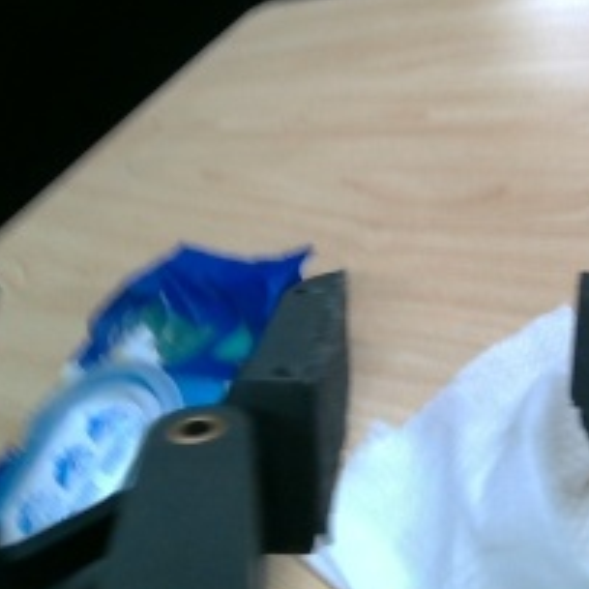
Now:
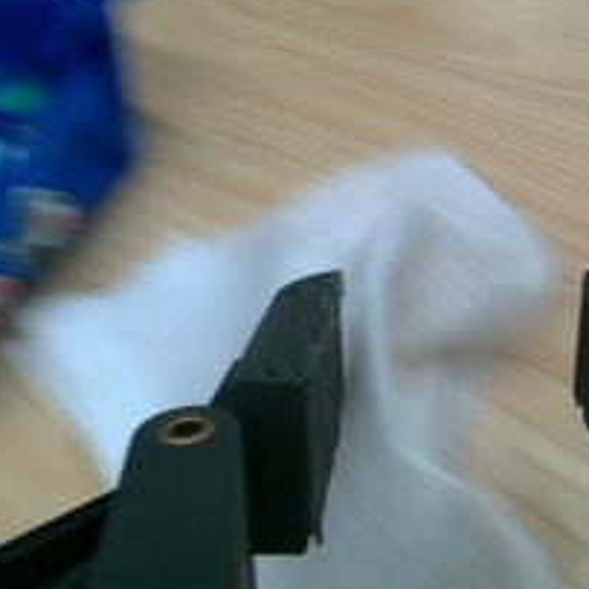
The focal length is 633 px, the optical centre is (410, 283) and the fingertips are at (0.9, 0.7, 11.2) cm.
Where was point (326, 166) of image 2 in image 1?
[473, 341]
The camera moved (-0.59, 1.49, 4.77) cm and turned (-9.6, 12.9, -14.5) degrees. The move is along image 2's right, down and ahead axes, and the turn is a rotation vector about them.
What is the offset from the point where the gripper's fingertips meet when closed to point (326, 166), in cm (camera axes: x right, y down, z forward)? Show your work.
Same point in image 1: (473, 341)
Lens distortion: small
With the camera's turn undone = (473, 341) rotated by (9.6, -12.9, 14.5) degrees = (328, 231)
Shift in y = 231 − 166 = 65 px
Pixels from centre = 231 − 283 = -52 px
Depth = (focal length × move down − pixels from centre × move ahead) ÷ shift = (633 × 1.49 − (-52) × 4.77) ÷ 65 = (943.17 − (-248.04)) ÷ 65 = 1191.21 ÷ 65 = 18.3 cm
Right of the camera = (x − centre x) × depth ÷ focal length = (326 − 410) × 18.3 ÷ 633 = -2.4 cm
Down from the camera = (y − centre y) × depth ÷ focal length = (166 − 283) × 18.3 ÷ 633 = -3.4 cm
Offset = (right, down, depth) − fingertips = (-2.4, -3.4, 18.3) − (0.9, 0.7, 11.2) = (-3.3, -4.1, 7.1) cm
If I closed now, would that point be between the fingertips? no
